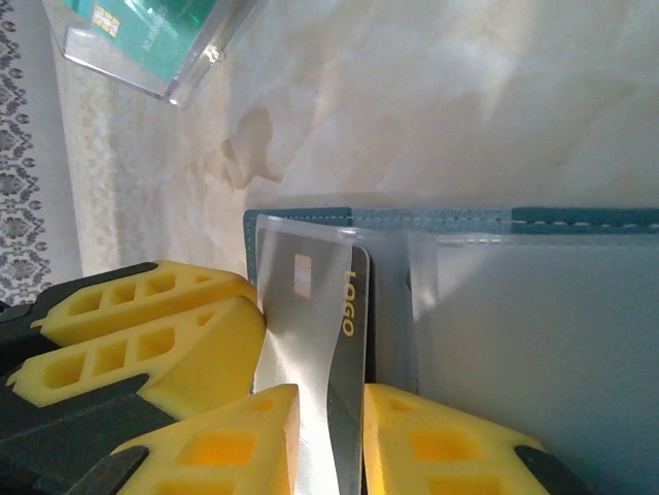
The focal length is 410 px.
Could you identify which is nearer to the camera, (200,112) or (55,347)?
(55,347)

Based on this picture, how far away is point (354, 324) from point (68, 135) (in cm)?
56.1

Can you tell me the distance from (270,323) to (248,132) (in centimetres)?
6.7

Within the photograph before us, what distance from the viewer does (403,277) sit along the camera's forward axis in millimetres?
84

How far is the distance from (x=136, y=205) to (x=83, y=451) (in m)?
0.215

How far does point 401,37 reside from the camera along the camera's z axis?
0.283 feet

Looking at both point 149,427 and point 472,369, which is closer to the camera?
point 472,369

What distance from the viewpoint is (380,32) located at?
0.091 m

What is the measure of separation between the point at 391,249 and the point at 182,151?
14.8cm

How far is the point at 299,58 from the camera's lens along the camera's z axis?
11.5cm

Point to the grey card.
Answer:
(310, 309)

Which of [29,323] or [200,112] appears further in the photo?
[200,112]

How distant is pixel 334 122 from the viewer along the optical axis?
4.21 inches

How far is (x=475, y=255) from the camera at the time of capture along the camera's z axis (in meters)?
0.072

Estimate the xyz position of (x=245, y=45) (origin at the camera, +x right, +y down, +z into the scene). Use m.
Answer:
(-0.029, -0.070, 0.137)

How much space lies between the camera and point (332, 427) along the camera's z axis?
0.101 m

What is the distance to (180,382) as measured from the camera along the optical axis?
0.101 metres

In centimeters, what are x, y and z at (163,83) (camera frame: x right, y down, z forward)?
(-7.2, -7.3, 17.5)
